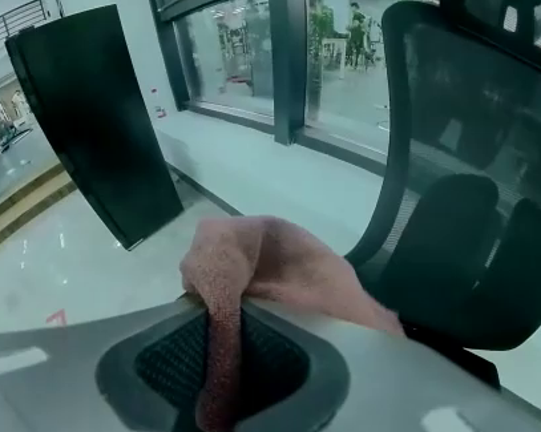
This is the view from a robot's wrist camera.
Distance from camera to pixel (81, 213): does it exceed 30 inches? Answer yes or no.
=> Yes
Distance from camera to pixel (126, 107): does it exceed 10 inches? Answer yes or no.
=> Yes
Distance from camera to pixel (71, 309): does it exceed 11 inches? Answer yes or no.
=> Yes
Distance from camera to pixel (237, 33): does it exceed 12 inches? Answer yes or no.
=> Yes
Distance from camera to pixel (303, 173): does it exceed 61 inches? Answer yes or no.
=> No
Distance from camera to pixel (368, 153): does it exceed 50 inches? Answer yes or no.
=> No
